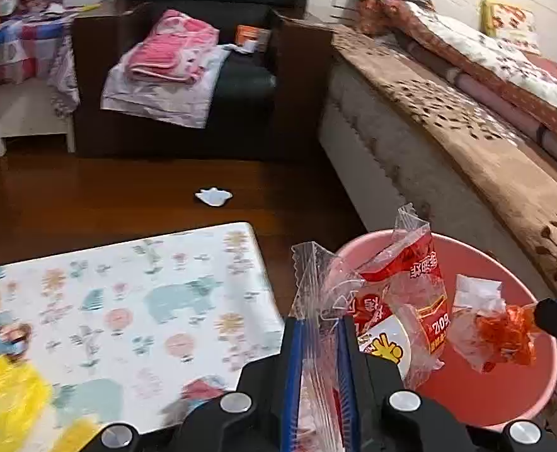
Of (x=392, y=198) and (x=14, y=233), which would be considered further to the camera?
(x=14, y=233)

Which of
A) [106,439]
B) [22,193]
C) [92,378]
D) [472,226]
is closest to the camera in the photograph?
[106,439]

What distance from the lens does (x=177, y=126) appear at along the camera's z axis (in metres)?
1.327

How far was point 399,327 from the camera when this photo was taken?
0.148 meters

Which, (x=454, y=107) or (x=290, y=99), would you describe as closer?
(x=454, y=107)

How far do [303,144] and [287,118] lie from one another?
0.428 feet

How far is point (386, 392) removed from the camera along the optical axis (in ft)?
0.271

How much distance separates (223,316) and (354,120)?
0.963m

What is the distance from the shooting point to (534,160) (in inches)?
25.43

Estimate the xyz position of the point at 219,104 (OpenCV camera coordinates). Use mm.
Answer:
(-209, -419, 1289)

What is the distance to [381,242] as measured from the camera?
1.211 feet

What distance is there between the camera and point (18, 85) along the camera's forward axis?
116.7 cm

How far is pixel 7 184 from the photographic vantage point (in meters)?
1.209

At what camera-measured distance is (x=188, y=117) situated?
1.263 m

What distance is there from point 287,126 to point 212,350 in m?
1.205

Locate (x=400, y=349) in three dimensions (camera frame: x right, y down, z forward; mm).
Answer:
(48, 50, 146)

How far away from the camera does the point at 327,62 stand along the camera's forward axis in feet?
4.169

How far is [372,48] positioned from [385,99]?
444 mm

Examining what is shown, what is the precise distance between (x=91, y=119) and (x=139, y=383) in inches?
50.25

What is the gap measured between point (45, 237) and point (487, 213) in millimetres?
1167

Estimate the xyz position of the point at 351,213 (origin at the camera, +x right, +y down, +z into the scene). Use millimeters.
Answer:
(249, -42, 1307)

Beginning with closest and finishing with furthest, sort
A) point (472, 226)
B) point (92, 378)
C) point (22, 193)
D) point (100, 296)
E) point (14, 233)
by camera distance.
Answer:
point (92, 378)
point (100, 296)
point (472, 226)
point (14, 233)
point (22, 193)

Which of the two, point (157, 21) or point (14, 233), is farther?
point (157, 21)
